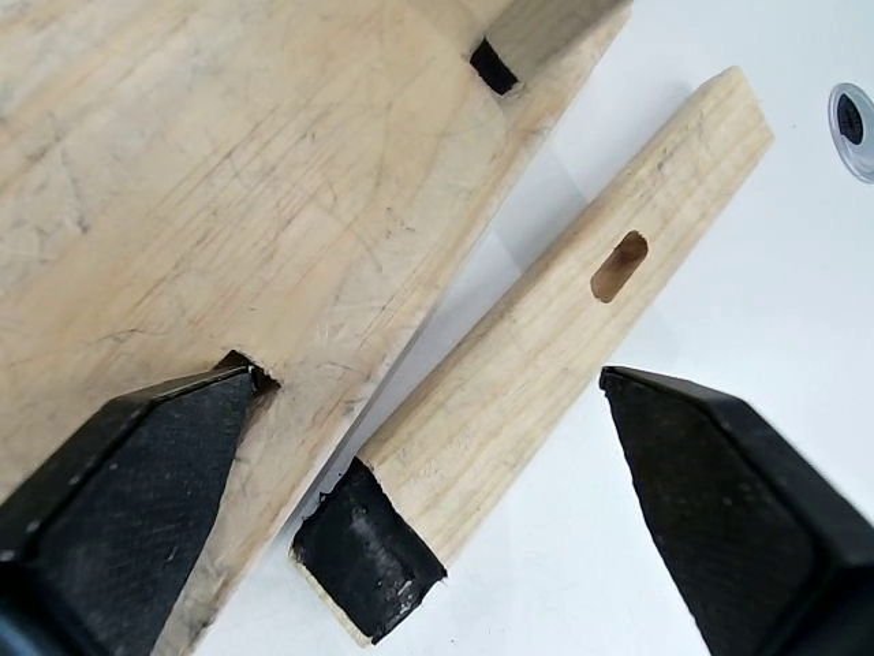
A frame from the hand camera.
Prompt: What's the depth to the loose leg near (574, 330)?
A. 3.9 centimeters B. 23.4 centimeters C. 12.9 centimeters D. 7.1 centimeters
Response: C

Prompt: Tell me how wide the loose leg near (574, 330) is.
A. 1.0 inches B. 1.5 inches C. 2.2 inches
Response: B

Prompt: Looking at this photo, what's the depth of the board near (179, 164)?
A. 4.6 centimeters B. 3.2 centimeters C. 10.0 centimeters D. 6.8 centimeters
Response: C

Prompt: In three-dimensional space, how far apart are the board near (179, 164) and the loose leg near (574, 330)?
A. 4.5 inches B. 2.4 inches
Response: A

